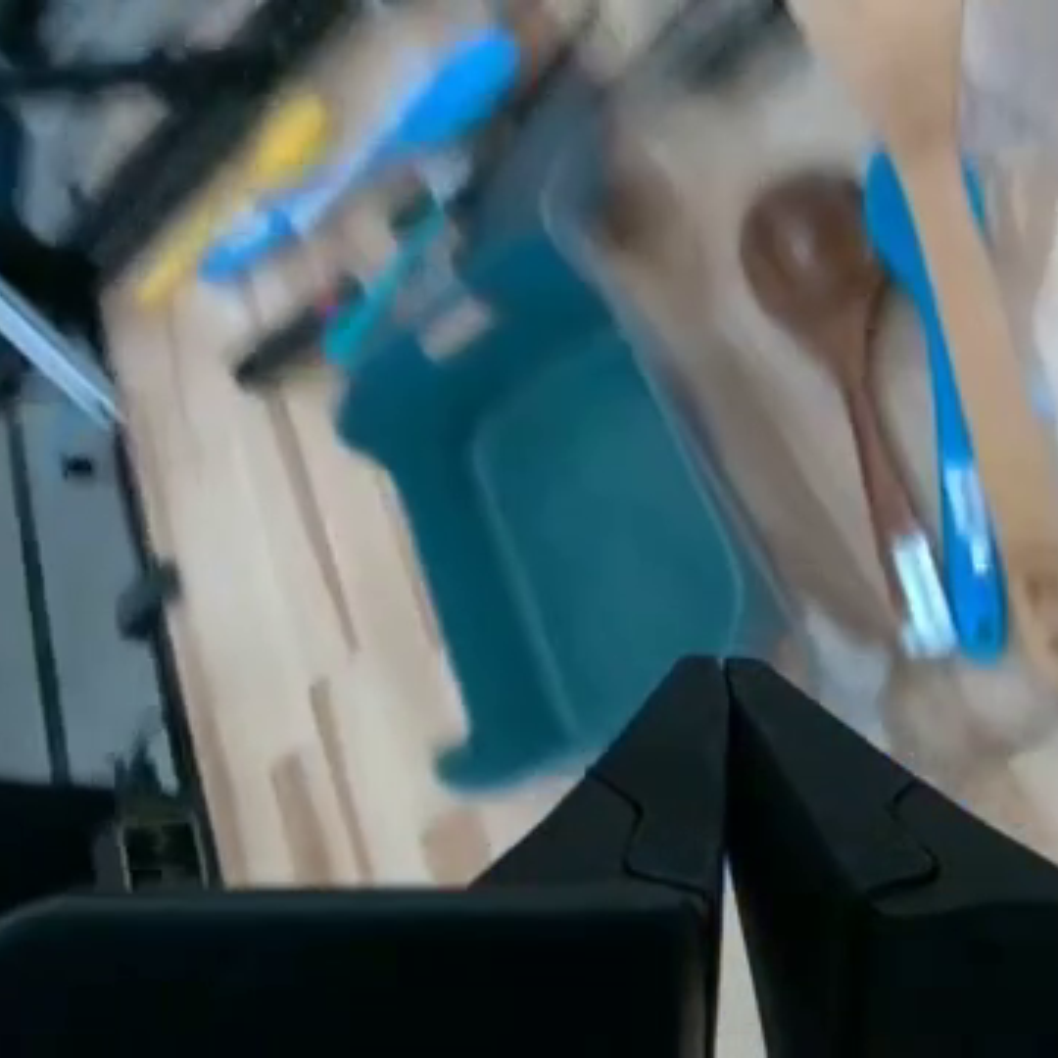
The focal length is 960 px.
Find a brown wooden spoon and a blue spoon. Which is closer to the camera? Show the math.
Brown wooden spoon: pixel (812, 265), depth ~ 37.1 cm
Blue spoon: pixel (974, 571), depth ~ 32.9 cm
Depths: 32.9 < 37.1
Closer: blue spoon
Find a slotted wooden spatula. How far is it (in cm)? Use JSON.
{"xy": [889, 54], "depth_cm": 29.5}
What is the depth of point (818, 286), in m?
0.373
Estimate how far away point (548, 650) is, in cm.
42.7
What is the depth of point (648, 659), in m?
0.401
